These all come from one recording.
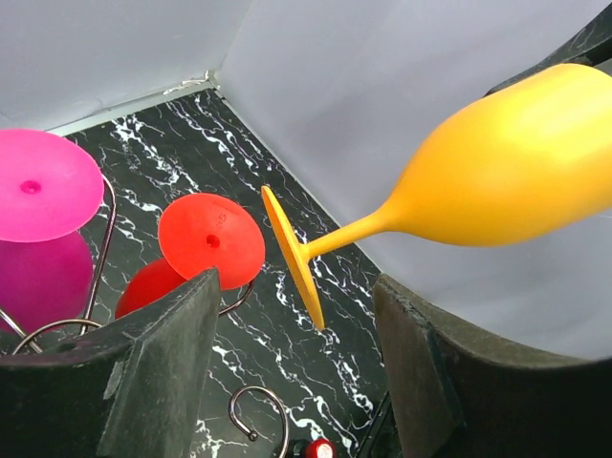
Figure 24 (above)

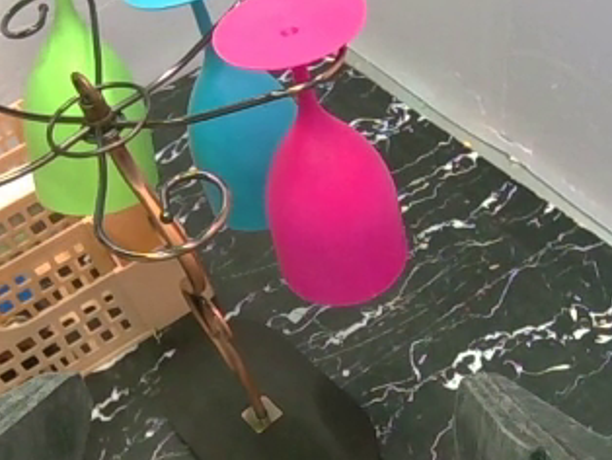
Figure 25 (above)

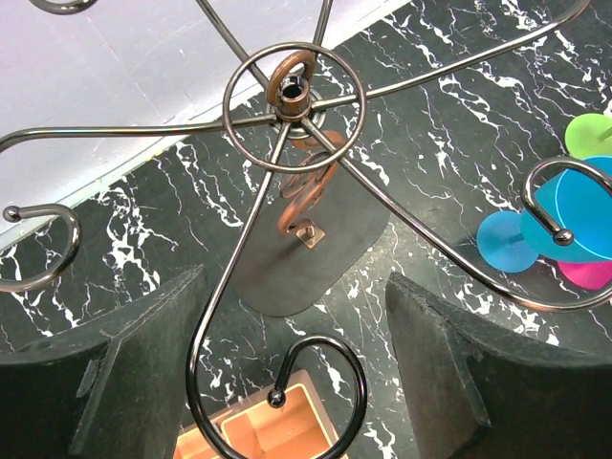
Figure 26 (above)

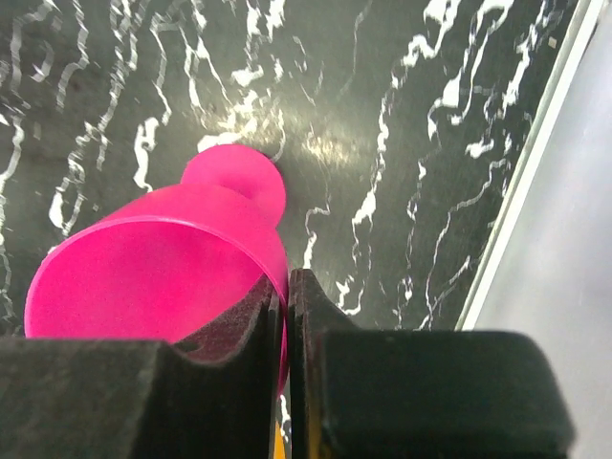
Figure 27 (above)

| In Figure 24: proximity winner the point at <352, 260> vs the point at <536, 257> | The point at <536, 257>. |
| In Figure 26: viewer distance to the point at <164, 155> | 19.4 inches. |
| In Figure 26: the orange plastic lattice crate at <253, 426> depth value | 16.3 inches. |
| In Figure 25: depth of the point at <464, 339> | 25.0 inches. |
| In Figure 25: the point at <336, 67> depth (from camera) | 14.2 inches. |
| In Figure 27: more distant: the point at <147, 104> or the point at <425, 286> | The point at <425, 286>. |
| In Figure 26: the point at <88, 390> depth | 2.7 inches. |
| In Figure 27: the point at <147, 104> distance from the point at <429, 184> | 8.9 inches. |
